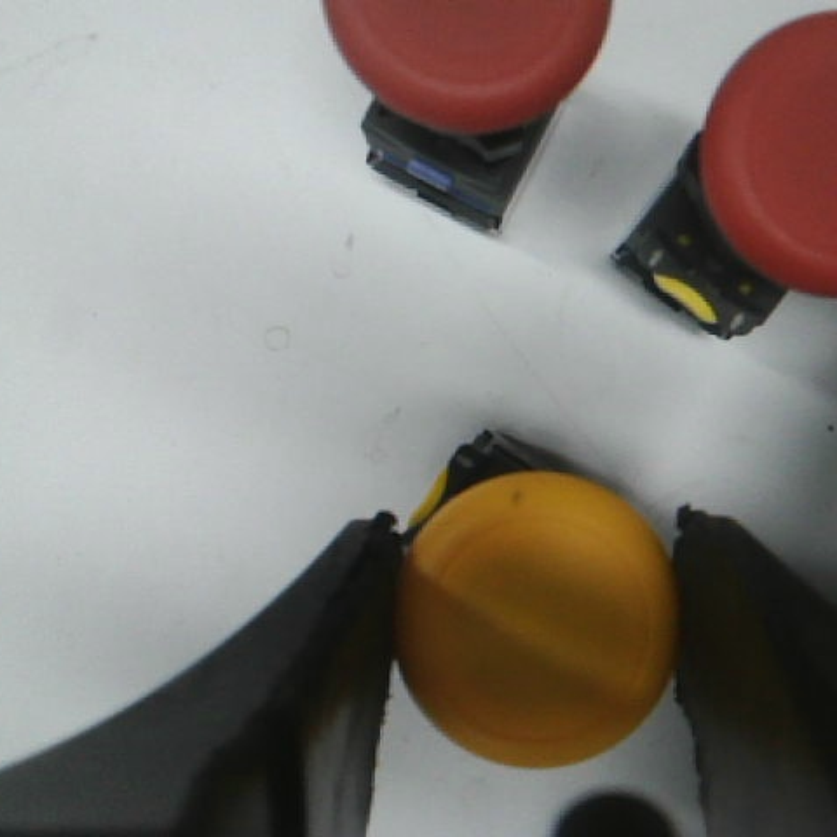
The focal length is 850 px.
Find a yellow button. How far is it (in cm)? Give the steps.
Pixel: (537, 614)
Edge pixels: (537, 473), (537, 766)
Size in pixels = 766 - 473 = 293 px
Physical size: about 3.9 cm
Distance = focal length * physical size / size in pixels = 850 * 3.9 / 293 = 11.3 cm
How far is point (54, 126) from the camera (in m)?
0.182
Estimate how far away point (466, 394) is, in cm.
18.7
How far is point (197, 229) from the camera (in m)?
0.183
